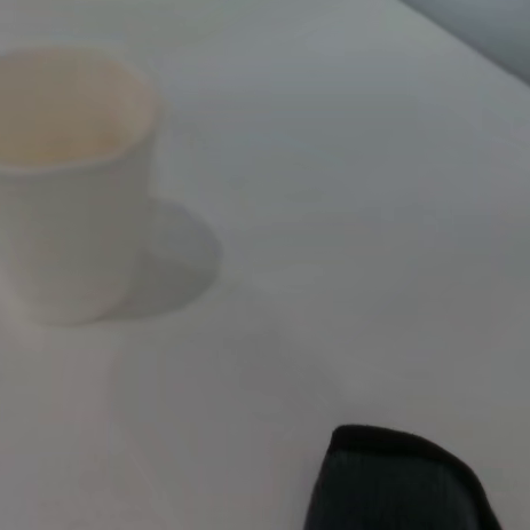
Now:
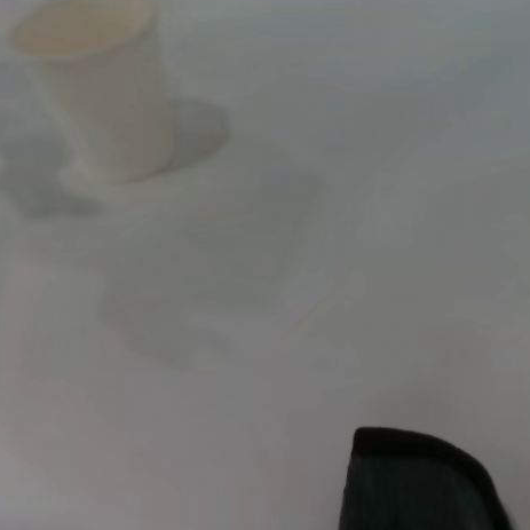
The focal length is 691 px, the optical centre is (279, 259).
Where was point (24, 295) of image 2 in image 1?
out of view
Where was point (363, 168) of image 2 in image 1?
[387, 372]
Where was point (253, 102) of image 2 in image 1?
[249, 229]
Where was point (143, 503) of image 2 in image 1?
out of view
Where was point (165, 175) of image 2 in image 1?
[116, 323]
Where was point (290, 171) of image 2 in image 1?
[289, 353]
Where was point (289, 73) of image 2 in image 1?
[298, 195]
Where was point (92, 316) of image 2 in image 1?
out of view
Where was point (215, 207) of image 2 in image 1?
[180, 395]
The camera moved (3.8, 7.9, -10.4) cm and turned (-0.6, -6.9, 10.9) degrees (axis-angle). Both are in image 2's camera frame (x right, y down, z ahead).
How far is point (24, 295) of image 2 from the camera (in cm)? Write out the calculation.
Match in image 1: out of view, so can't triangulate
Estimated depth ≈ 34.0 cm
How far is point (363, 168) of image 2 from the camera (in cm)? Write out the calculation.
Match in image 1: (387, 372)
Lens distortion: small
Without the rotation = (387, 372) rotated by (0.6, 6.9, -10.9) degrees = (493, 337)
Shift in y = 337 − 168 = 169 px
Pixels from centre = 337 − 259 = 78 px
Depth = (focal length × move down − pixels from centre × move ahead) ÷ shift = (691 × 7.9 − 78 × (-10.4)) ÷ 169 = (5458.9 − (-811.2)) ÷ 169 = 6270.1 ÷ 169 = 37.1 cm
